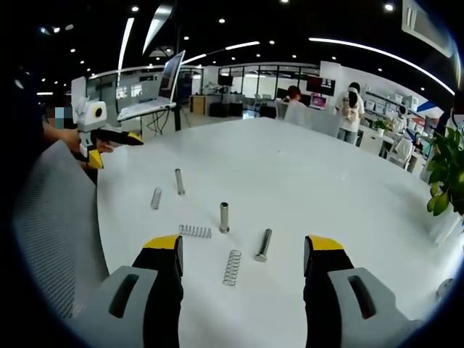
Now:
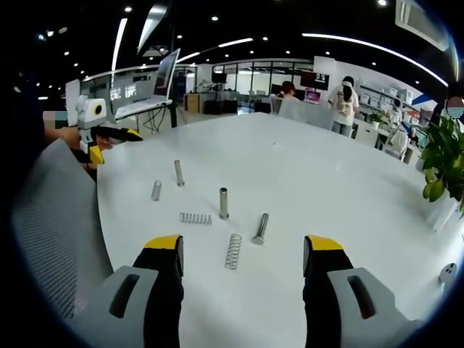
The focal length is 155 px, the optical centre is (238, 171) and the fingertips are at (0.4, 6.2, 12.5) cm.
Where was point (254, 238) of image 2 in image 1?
[256, 255]
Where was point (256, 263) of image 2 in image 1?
[257, 279]
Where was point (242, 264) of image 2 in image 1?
[241, 280]
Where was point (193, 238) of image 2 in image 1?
[192, 249]
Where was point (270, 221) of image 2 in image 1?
[273, 236]
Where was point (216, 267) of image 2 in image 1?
[214, 282]
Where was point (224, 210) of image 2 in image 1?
[224, 224]
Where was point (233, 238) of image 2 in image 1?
[233, 254]
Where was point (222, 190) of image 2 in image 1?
[223, 204]
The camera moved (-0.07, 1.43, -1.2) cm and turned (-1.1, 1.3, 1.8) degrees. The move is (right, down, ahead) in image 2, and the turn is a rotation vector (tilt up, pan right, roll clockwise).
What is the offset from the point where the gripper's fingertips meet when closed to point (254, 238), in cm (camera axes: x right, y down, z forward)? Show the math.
In image 1: (256, 255)
Lens distortion: too large to triangulate
Depth ≈ 20.9 cm
Right of the camera ≈ 2.3 cm
Down from the camera ≈ 9.8 cm
Offset = (right, down, depth) - fingertips = (2.3, 9.8, 20.9) - (0.4, 6.2, 12.5) = (1.9, 3.6, 8.4) cm
Between the fingers? no
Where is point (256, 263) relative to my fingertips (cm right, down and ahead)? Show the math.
In image 1: (257, 279)
Lens distortion: too large to triangulate
Depth ≈ 17.8 cm
Right of the camera ≈ 2.4 cm
Down from the camera ≈ 12.3 cm
Offset = (right, down, depth) - fingertips = (2.4, 12.3, 17.8) - (0.4, 6.2, 12.5) = (2.0, 6.1, 5.3) cm
Between the fingers? no
